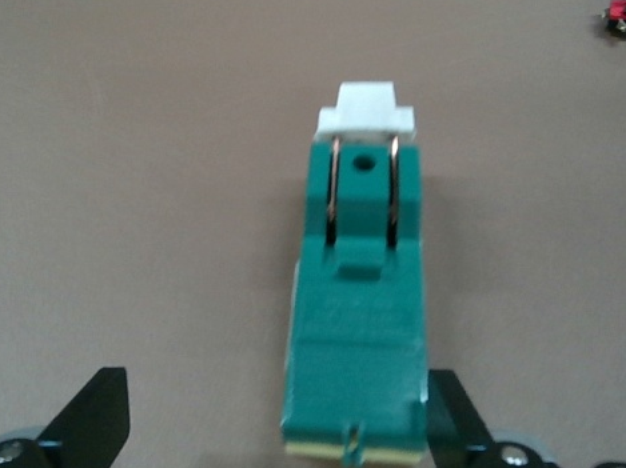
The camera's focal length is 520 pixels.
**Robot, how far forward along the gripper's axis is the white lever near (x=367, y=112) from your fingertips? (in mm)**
49 mm

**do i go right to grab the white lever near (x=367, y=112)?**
yes

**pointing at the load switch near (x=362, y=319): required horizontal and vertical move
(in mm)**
right 27 mm and up 25 mm

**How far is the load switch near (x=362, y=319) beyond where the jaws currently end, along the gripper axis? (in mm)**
5 mm

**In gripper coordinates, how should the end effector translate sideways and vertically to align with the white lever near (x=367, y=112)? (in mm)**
right 33 mm and up 95 mm

